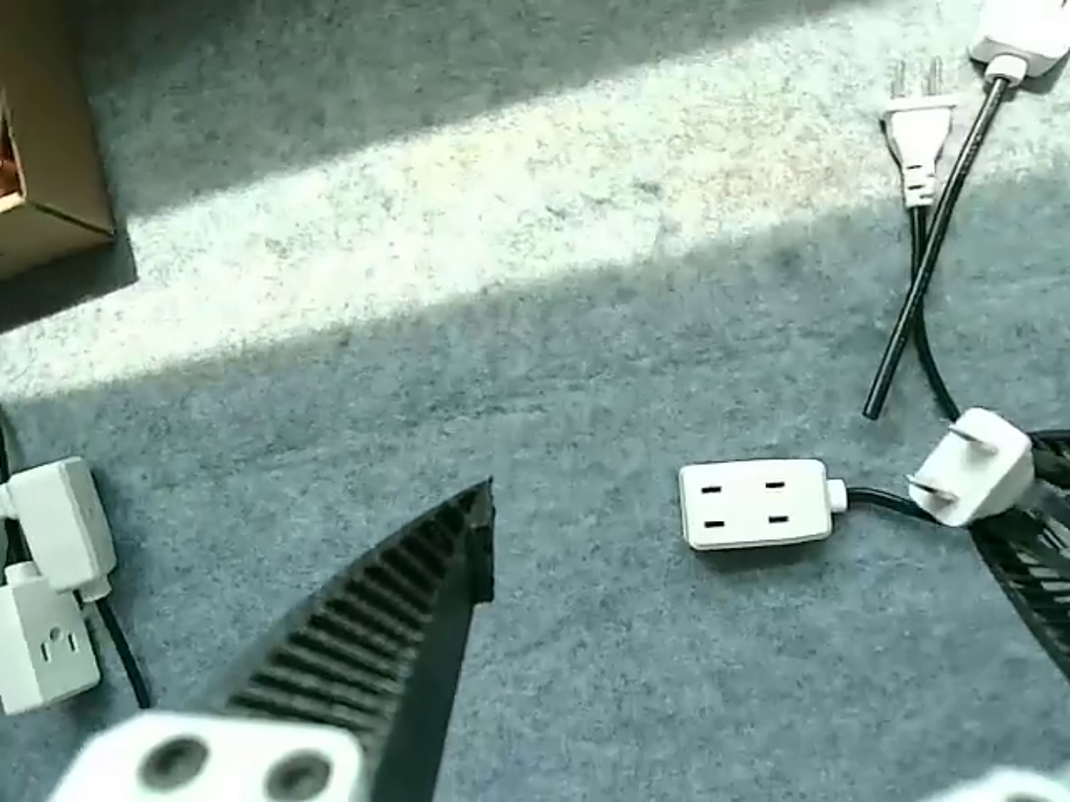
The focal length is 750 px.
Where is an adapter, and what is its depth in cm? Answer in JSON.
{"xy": [42, 587], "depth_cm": 29.6}
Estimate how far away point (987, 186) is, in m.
0.264
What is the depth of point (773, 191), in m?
0.276
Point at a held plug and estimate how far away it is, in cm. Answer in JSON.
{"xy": [967, 472], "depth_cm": 14.9}
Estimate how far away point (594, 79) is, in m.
0.289
